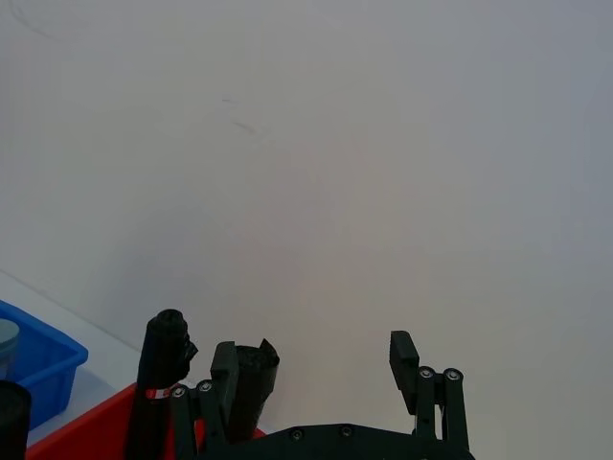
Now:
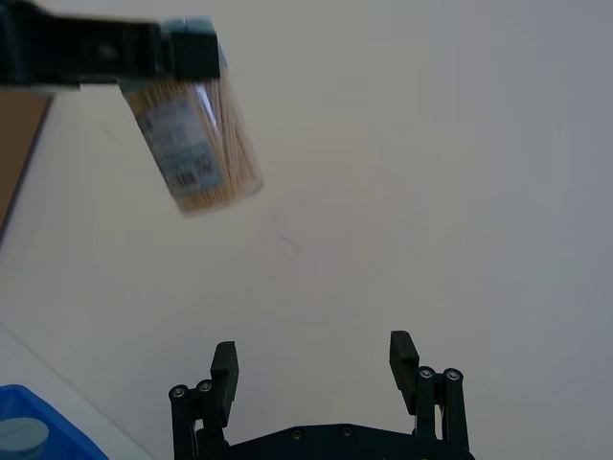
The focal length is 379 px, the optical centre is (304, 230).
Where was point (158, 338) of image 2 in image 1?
[121, 240]
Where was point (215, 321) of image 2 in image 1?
[174, 216]
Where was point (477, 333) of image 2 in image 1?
[430, 197]
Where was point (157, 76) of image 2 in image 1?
moved
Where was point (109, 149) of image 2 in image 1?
[29, 42]
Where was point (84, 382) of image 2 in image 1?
[57, 291]
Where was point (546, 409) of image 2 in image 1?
[491, 260]
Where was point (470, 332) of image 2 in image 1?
[423, 196]
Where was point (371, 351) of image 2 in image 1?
[329, 226]
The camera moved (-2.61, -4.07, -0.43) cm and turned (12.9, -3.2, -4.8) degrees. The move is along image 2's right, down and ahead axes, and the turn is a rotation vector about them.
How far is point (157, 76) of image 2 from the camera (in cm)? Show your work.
Match in image 1: it moved, so can't triangulate
Depth ≈ 13.9 cm
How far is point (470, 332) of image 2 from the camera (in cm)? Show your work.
Match in image 1: (423, 196)
Lens distortion: small
Without the rotation = (423, 196) rotated by (-12.9, 3.2, 4.8) degrees = (447, 293)
Disparity in y = 293 - 332 = -39 px
Pixels from centre = 293 - 230 = 63 px
Depth = (focal length · move down - pixels from centre · move ahead) / disparity = (379 · (-4.07) - 63 · (-0.43)) / (-39) = (-1542.53 - (-27.09)) / (-39) = -1515.44 / (-39) = 38.9 cm
